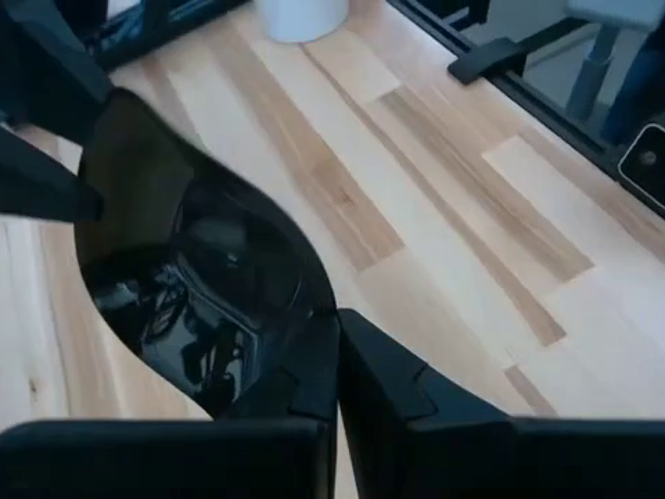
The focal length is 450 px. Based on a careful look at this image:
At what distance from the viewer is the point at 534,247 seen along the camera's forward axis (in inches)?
11.77

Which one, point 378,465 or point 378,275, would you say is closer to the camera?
point 378,465

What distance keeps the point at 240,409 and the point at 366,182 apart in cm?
29.9

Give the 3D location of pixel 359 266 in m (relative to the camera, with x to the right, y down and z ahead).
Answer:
(0.018, 0.012, 0.312)

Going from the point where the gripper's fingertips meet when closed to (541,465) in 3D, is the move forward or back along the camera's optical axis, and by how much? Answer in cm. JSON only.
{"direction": "back", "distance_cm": 7.3}

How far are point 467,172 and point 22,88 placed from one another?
0.282 metres

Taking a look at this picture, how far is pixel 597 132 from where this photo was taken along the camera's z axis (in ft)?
1.101

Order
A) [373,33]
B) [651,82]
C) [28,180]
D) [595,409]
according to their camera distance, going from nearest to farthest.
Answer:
[28,180], [595,409], [651,82], [373,33]

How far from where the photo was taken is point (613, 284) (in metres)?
0.278

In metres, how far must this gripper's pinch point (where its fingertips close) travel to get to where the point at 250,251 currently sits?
0.032

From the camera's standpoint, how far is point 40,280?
0.349 metres

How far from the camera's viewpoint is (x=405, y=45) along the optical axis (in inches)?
16.67

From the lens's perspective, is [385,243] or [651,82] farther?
[651,82]

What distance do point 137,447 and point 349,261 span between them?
0.282 m

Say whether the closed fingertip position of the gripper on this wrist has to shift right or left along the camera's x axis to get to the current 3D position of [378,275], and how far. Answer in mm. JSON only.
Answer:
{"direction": "right", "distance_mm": 29}

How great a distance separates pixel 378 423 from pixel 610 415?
0.229m

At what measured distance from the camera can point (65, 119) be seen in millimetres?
137

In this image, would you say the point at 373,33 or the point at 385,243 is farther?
the point at 373,33

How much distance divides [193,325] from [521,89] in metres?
0.344

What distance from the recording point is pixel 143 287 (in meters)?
0.128

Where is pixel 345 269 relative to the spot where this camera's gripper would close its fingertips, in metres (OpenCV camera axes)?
(0.007, -0.006, 0.202)

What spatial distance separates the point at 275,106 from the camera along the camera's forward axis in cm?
41.1

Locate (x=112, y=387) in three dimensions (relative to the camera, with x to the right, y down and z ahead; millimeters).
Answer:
(-150, 94, 293)

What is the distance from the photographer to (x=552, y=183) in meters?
0.322

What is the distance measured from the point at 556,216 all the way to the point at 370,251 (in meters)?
0.123

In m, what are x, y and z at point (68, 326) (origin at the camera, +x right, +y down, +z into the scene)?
(-0.200, 0.058, 0.323)

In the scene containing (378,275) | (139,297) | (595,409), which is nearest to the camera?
(139,297)
